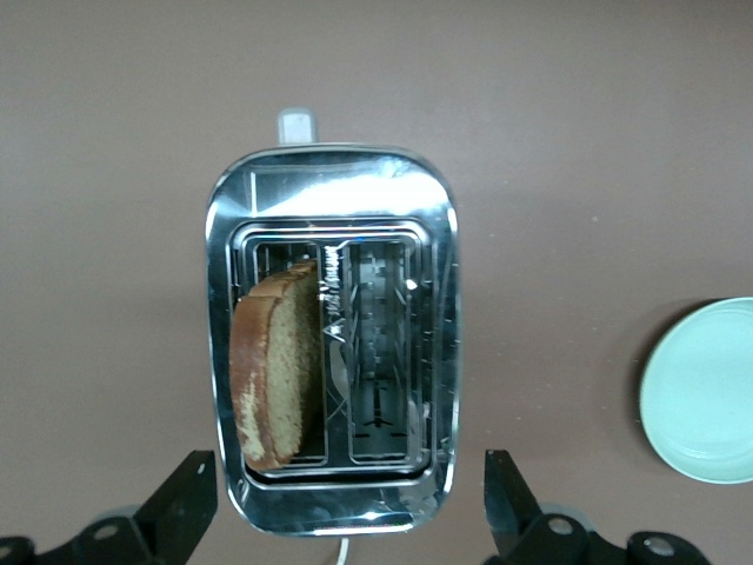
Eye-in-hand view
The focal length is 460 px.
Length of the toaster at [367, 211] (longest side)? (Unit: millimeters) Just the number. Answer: 246
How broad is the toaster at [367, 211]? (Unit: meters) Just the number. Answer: 0.150
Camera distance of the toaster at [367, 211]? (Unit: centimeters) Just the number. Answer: 26.3
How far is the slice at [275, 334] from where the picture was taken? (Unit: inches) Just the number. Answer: 9.6
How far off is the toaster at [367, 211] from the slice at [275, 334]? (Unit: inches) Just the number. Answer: 3.4
